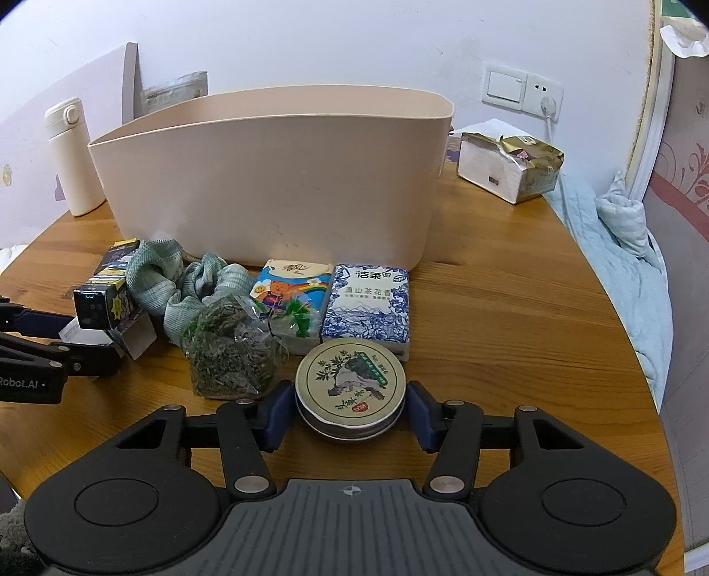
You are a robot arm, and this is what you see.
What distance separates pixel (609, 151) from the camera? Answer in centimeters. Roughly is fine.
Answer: about 51 cm
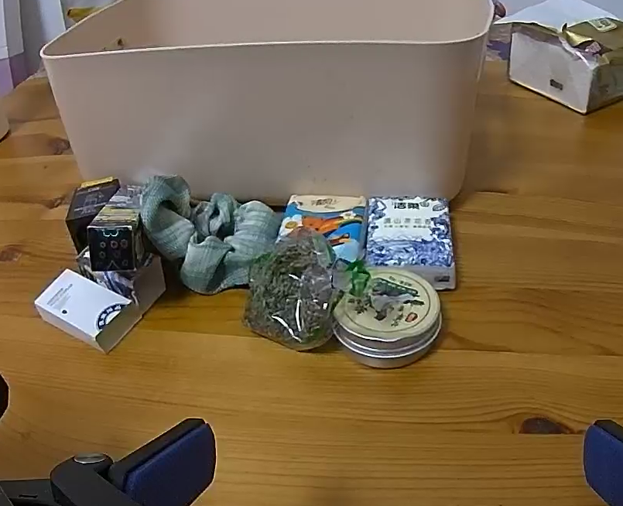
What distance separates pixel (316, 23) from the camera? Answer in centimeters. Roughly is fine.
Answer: about 48 cm
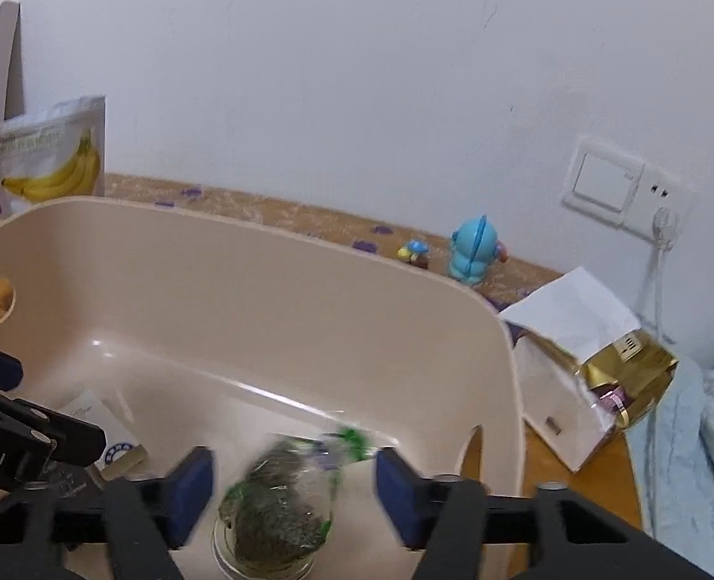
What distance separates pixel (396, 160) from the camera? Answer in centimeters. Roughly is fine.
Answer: about 55 cm
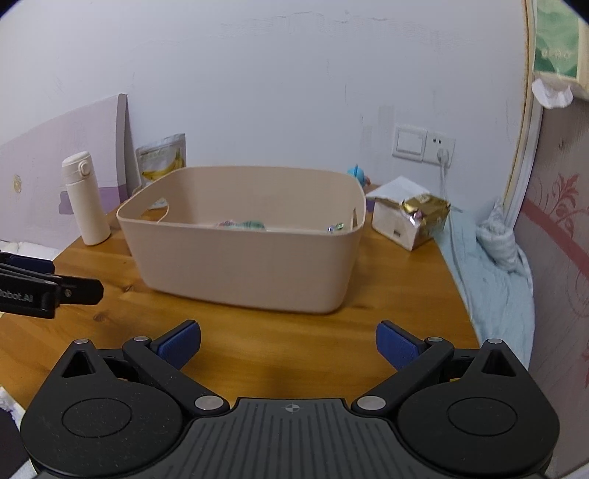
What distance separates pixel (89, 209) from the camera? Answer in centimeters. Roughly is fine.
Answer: about 41 cm
